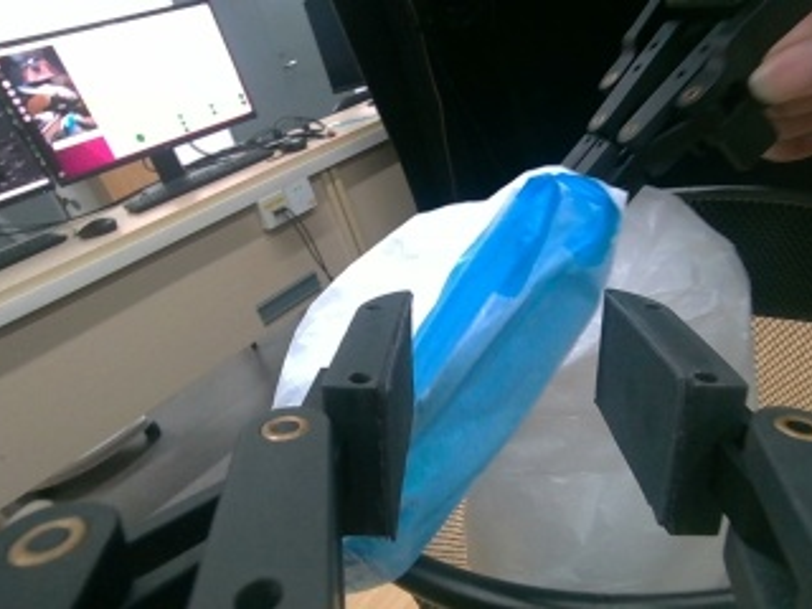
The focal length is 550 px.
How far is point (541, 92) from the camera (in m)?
1.39
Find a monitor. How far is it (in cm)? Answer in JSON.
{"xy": [117, 87], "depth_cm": 150.6}
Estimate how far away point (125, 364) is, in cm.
132.0
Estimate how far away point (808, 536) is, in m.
0.05
